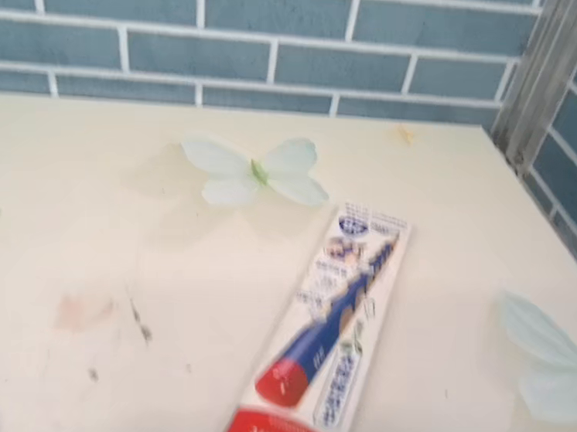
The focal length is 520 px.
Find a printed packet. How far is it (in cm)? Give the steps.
Position in the image: (319, 386)
Endpoints: (261, 356), (364, 390)
Size in the image = √((364 - 261)² + (390 - 356)²) = 108 px
Physical size ≈ 4.7 cm
Distance from the camera = focal length · physical size / size in the image = 520 · 4.7 / 108 = 22.6 cm
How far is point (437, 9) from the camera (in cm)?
43.1
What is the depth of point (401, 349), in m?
0.269
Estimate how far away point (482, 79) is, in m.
0.473
